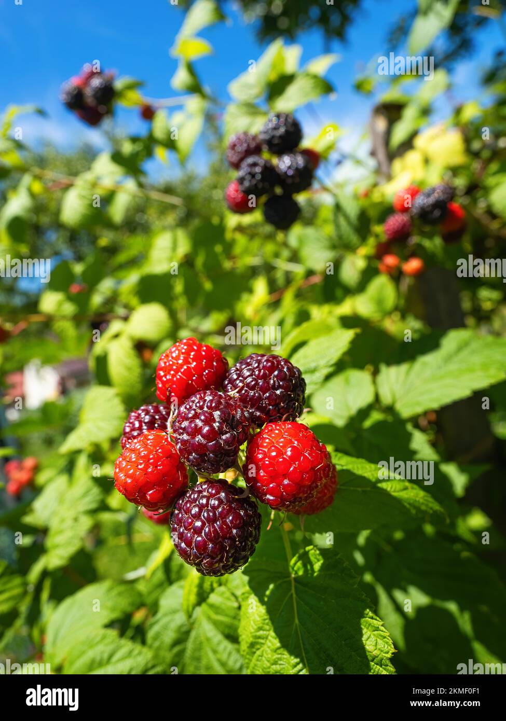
- What depth would a depth sensor at the camera report for the green leaf at (309, 618)? Tell me briefly.
- The camera is 3.5 inches from the green leaf at (309, 618).
- The ripe black raspberry at (215, 528) is how far from the camera? Tell me briefly.
- 3.1 inches from the camera.
- Is the cluster of berries at (216, 451) more distant from the camera than 2 inches?
- Yes.
- How far back from the lens is the surface at (378, 503)? Tell me briefly.
- Depth: 3.6 inches.
- What's the distance to the surface at (377, 490) from the camera position? Tell me briefly.
- The surface at (377, 490) sits about 3.7 inches away.
- quick q: the surface at (140, 482) under 6 inches from the cam?
- Yes.
- Could you work out the distance between the cluster of berries at (216, 451) and the surface at (277, 608)? Tell me briefly.
- Looks like 1.3 inches.
- Work out how far the ripe black raspberry at (215, 528) is from the green leaf at (309, 618). Tell me briefly.
- They're about 1.1 inches apart.
